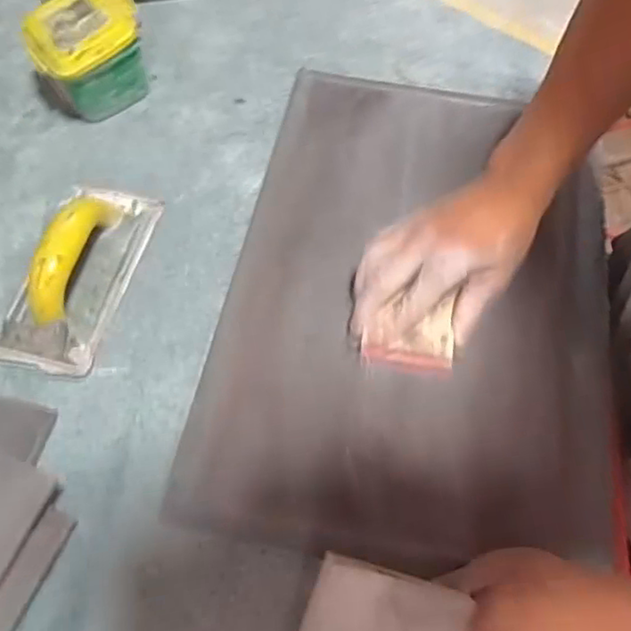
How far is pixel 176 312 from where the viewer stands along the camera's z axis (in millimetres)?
544

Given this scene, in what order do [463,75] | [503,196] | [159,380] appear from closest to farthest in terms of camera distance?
1. [503,196]
2. [159,380]
3. [463,75]

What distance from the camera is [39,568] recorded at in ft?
1.421

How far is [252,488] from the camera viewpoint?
46.2 centimetres

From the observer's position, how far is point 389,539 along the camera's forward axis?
1.451ft

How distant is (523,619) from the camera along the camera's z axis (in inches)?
15.26

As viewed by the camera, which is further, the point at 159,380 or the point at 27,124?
the point at 27,124

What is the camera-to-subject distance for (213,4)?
0.736m

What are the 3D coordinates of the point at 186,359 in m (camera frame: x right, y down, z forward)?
(-0.113, 0.039, 0.520)

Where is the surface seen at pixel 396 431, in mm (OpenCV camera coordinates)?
(65, 94, 478)

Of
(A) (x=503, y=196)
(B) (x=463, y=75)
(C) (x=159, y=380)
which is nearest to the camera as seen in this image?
(A) (x=503, y=196)

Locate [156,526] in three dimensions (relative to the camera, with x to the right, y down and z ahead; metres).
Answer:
(-0.124, 0.164, 0.463)

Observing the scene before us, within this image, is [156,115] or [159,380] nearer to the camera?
[159,380]

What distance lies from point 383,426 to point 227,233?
239 mm

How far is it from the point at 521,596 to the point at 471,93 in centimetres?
50.7

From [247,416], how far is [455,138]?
352 mm

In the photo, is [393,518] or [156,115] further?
[156,115]

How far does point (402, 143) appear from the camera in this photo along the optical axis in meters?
0.613

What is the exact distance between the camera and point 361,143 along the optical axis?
61.8cm

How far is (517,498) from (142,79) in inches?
21.50

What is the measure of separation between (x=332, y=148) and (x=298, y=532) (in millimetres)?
378

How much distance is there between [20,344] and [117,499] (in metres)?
0.161

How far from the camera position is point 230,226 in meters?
0.579
